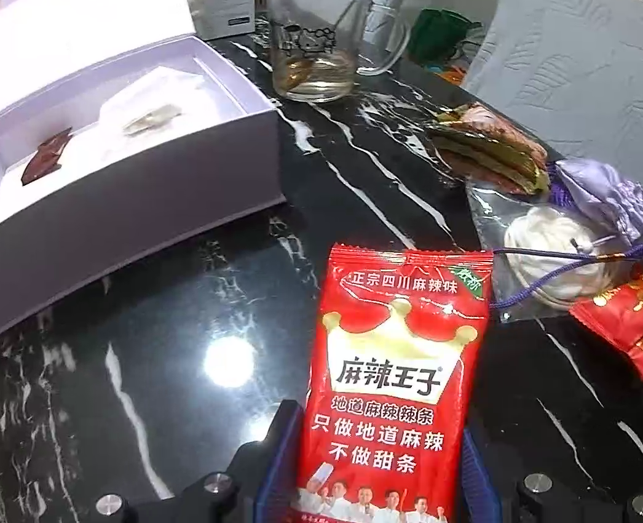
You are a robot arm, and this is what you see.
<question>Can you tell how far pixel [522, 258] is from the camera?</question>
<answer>Maybe 16.7 cm.</answer>
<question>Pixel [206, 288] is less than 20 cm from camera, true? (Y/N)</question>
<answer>Y</answer>
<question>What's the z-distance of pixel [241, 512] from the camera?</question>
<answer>Approximately 6.7 cm.</answer>
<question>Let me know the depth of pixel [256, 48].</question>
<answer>It's 43.7 cm away.</answer>
